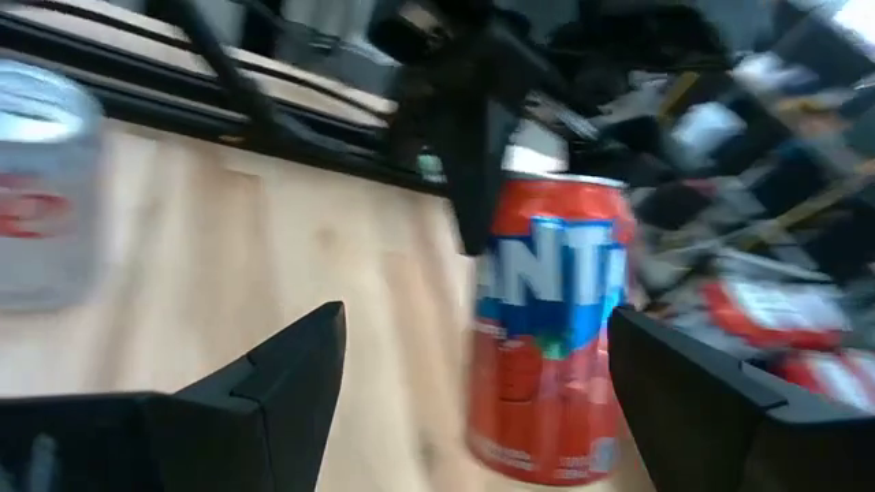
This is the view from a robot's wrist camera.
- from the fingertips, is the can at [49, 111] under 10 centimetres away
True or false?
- false
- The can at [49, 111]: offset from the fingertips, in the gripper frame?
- left: 18.3 centimetres / up: 4.5 centimetres / forward: 10.5 centimetres
